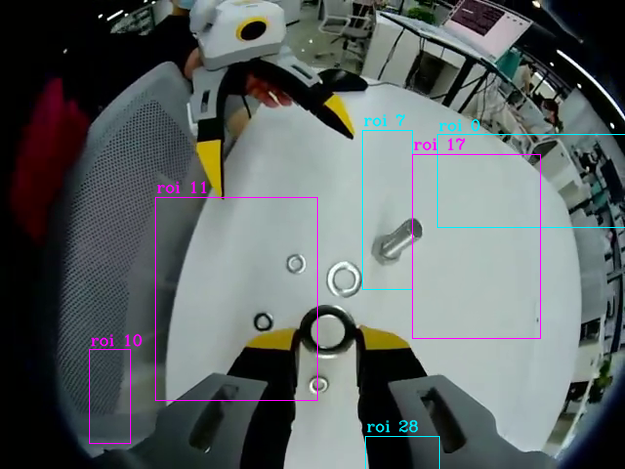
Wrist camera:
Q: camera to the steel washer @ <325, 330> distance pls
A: Approximately 7.3 inches
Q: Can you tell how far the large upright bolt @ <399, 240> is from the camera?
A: Approximately 6.7 inches
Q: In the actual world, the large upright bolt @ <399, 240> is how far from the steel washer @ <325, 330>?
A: Approximately 4.3 inches
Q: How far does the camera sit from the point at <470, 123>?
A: Approximately 13.9 inches
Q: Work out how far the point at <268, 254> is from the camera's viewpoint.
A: Approximately 8.1 inches
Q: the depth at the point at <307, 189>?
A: Approximately 9.3 inches
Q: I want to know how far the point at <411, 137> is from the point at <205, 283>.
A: Approximately 14.1 inches
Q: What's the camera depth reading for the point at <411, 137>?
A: Approximately 11.4 inches
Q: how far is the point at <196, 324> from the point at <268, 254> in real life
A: Approximately 4.3 inches
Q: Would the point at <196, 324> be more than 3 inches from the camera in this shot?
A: Yes
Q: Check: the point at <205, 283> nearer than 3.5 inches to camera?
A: No
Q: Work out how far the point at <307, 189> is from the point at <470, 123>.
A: Approximately 18.5 inches
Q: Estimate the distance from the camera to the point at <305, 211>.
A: Approximately 8.9 inches
